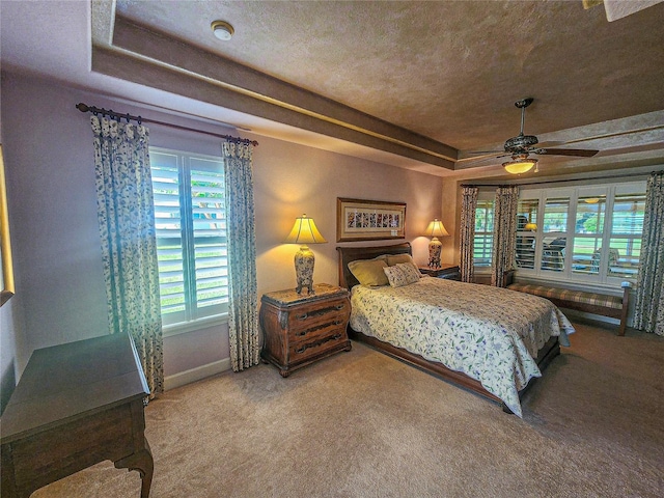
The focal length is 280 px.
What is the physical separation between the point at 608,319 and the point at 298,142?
211 inches

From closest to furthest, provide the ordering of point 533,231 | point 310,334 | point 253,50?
point 253,50
point 310,334
point 533,231

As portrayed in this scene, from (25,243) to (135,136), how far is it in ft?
3.44

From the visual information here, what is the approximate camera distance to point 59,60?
162 centimetres

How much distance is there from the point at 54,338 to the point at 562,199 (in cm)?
687

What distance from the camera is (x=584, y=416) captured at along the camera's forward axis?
2211 mm

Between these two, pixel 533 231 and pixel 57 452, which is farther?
pixel 533 231

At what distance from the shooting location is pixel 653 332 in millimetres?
3902

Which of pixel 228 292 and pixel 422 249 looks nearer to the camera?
pixel 228 292

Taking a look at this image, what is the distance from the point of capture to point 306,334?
2879mm

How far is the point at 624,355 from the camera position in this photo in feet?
10.6

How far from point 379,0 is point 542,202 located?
5.11 m

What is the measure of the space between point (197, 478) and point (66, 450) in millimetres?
834

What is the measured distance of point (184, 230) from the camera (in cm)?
251

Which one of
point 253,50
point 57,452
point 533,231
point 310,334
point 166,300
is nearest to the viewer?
point 57,452

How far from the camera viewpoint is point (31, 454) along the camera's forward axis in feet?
3.47

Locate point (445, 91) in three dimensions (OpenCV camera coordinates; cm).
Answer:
(102, -141, 248)

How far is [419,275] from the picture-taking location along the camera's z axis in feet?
13.3

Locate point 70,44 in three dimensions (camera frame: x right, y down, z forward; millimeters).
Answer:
(-1384, -1082, 1457)

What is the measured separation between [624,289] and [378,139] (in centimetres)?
401

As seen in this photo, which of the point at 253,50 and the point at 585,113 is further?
the point at 585,113

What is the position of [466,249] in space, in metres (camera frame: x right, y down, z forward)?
(2.55, 0.01, 5.23)

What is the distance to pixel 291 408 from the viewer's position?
230 cm
